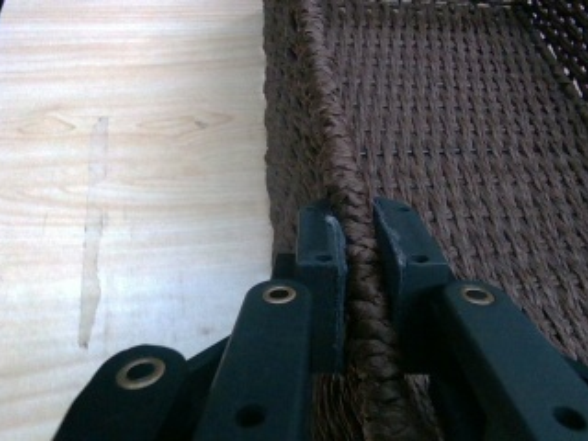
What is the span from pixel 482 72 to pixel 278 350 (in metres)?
0.320

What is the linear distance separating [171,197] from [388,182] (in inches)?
5.03

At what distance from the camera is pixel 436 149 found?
255 millimetres

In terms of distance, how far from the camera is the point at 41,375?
0.582 feet

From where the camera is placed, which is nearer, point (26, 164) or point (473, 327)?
point (473, 327)

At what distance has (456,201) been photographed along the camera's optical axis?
0.763ft

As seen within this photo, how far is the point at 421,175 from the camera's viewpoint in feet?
0.794

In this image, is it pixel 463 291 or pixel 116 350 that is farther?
pixel 116 350

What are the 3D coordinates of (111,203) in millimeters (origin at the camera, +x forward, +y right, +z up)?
(230, -102, 10)

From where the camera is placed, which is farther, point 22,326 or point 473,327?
point 22,326

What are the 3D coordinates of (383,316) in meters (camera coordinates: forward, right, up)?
(0.082, 0.019, -0.020)

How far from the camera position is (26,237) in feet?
0.702

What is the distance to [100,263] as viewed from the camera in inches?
8.21

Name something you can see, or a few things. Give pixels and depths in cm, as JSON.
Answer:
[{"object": "basket", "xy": [513, 166], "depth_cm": 25.1}]

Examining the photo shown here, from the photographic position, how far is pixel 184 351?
0.187 meters

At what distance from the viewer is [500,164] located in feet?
0.824

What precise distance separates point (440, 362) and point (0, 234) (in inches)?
9.01

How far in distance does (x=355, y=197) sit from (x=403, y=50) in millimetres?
263
